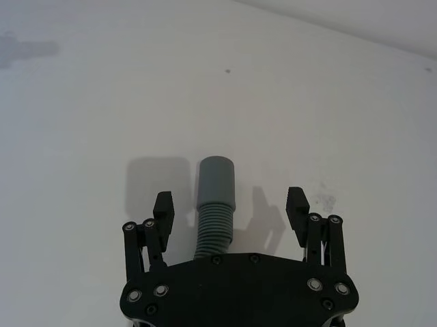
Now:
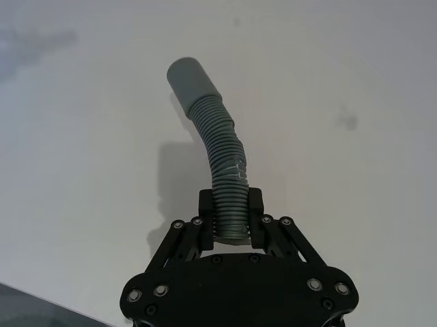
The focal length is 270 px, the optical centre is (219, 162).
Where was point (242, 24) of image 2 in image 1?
[235, 73]
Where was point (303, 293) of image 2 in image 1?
on the gripper
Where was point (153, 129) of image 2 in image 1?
[116, 169]
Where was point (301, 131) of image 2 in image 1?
[278, 202]
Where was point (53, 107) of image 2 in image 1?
[6, 122]
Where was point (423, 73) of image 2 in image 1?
[407, 160]
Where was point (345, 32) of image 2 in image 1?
[336, 102]
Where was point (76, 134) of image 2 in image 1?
[24, 158]
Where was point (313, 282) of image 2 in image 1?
on the gripper
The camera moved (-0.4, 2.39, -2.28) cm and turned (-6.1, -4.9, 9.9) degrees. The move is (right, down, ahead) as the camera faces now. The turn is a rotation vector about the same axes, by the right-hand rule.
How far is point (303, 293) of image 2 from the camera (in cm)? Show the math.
Match in image 1: it moves with the camera, so can't triangulate
Depth ≈ 10.1 cm
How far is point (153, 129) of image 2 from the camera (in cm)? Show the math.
Match in image 1: (116, 169)
Lens distortion: small
Without the rotation = (116, 169) rotated by (6.1, 4.9, -9.9) degrees = (142, 156)
Parallax in y = 156 - 129 = 27 px
Pixels from centre = 156 - 162 = -6 px
Depth = (focal length * move down - pixels from centre * move ahead) / parallax = (270 * 2.39 - (-6) * (-2.28)) / 27 = (645.3 - 13.68) / 27 = 631.62 / 27 = 23.4 cm
